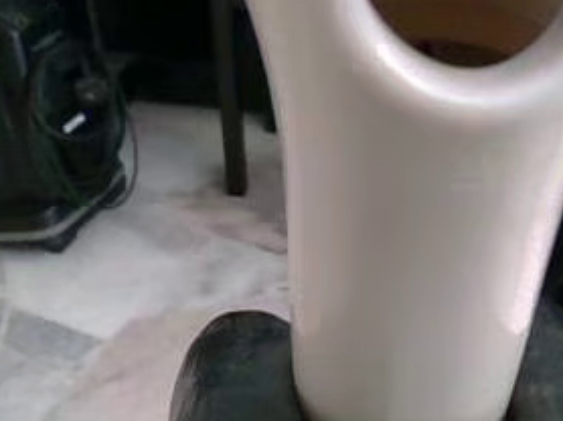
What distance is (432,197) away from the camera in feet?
0.19

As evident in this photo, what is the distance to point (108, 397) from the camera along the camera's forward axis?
3.652 ft

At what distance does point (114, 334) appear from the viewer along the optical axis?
1.22 m

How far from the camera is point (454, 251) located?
0.06m

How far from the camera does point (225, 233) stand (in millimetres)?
1428

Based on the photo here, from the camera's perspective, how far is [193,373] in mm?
79

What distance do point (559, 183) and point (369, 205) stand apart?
0.58 inches

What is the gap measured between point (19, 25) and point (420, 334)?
1286mm

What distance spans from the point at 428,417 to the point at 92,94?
132.9 centimetres

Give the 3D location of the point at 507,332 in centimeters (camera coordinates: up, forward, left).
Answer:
(-1.0, 6.7, -1.9)

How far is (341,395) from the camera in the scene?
2.79 inches

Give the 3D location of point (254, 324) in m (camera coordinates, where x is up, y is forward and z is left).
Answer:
(-0.012, 0.085, 0.003)

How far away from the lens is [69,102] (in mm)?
1330

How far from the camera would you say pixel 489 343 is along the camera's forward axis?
0.07 metres

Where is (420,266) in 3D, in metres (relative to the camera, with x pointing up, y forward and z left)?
(-0.004, 0.062, -0.010)
